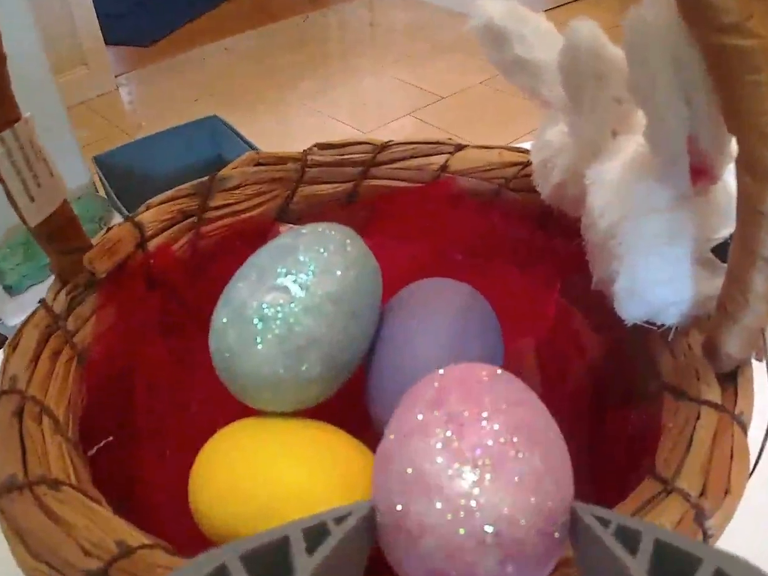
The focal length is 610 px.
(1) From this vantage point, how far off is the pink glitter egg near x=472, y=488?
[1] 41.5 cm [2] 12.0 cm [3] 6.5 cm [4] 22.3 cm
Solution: [2]
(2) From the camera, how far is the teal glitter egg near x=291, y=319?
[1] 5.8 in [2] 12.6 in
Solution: [1]
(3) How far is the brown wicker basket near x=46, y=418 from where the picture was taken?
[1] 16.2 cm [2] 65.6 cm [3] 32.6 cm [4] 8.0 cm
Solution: [1]
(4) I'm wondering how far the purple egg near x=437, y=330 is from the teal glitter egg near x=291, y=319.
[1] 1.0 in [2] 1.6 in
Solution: [2]
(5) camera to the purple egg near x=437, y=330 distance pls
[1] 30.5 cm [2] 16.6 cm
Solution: [2]
